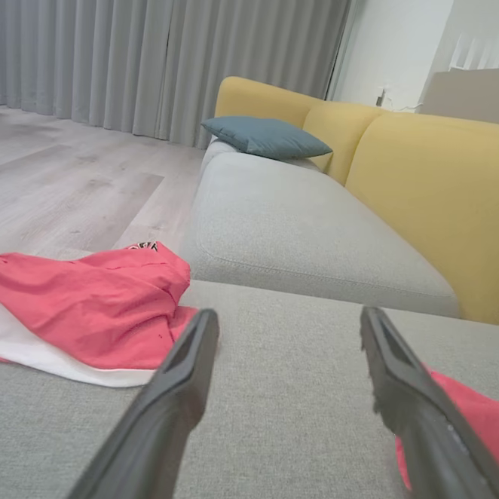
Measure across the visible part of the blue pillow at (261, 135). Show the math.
Physical size ≈ 64.1 cm
Edge pixels: (202, 124), (331, 150)
Size in the image = √((331 - 202)² + (150 - 124)²) = 132 px
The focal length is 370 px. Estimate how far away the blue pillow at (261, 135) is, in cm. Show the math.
Distance from the camera = focal length × physical size / size in the image = 370 × 64.1 / 132 = 179.7 cm
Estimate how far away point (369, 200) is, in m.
1.38
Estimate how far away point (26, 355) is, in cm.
26.9
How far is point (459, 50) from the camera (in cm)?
166.3
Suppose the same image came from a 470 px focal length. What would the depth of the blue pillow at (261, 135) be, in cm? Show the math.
Distance from the camera = focal length × physical size / size in the image = 470 × 64.1 / 132 = 228.2 cm
